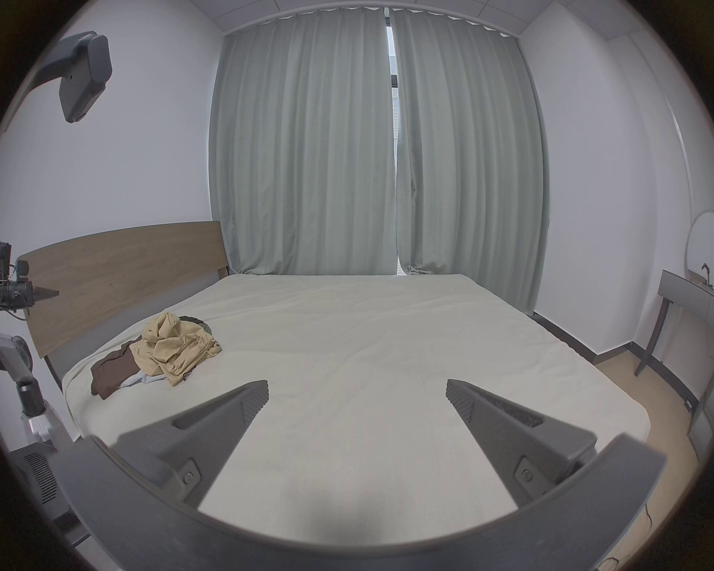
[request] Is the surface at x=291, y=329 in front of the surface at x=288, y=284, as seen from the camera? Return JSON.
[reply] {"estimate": true}
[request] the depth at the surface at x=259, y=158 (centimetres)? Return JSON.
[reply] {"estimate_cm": 121.9}
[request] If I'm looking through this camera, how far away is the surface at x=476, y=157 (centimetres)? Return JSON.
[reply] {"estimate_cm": 112.8}
